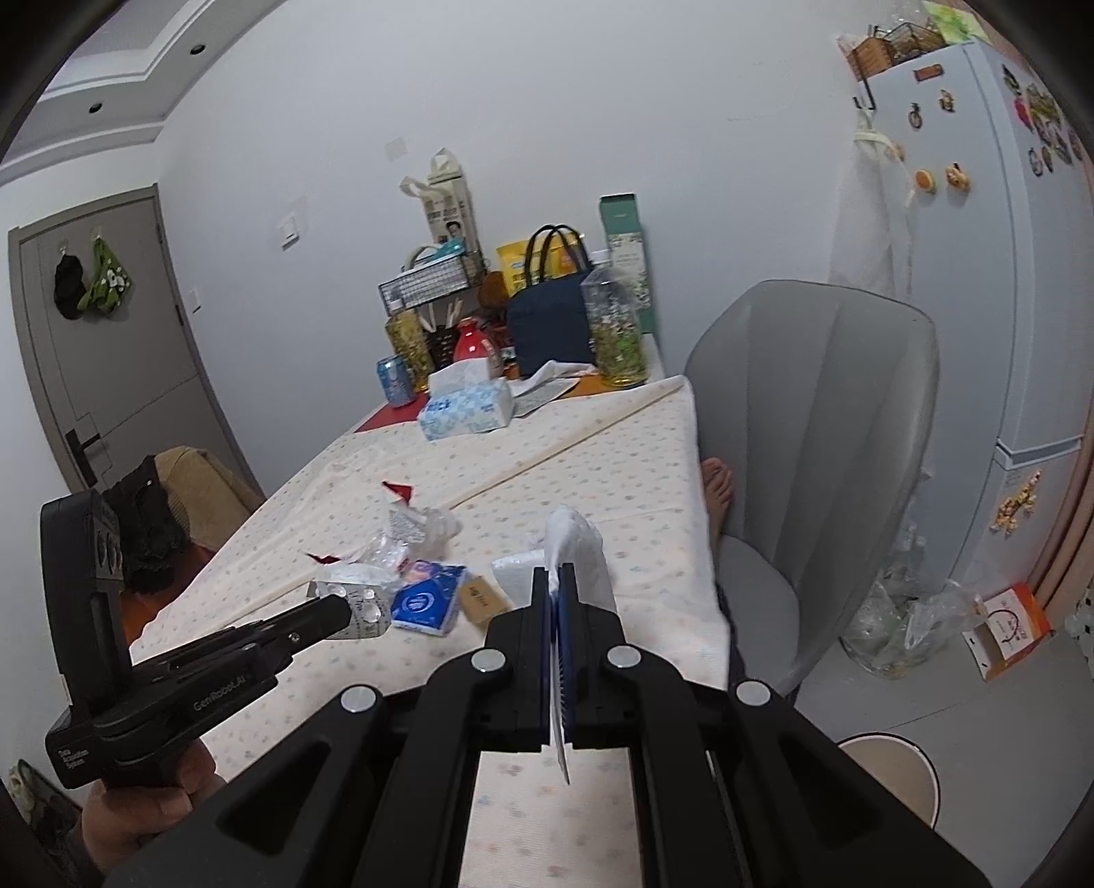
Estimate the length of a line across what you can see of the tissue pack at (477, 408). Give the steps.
Physical size ~ 15.2 cm
Edges: (419, 425), (512, 399)
Apparent size = sqrt((512 - 419)**2 + (425 - 399)**2) = 97 px
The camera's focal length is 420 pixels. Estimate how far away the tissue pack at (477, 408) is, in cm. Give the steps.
Depth = focal length * physical size / apparent size = 420 * 15.2 / 97 = 65.8 cm
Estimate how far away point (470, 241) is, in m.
0.965
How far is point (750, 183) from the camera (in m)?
0.779
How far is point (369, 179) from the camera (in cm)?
94.5
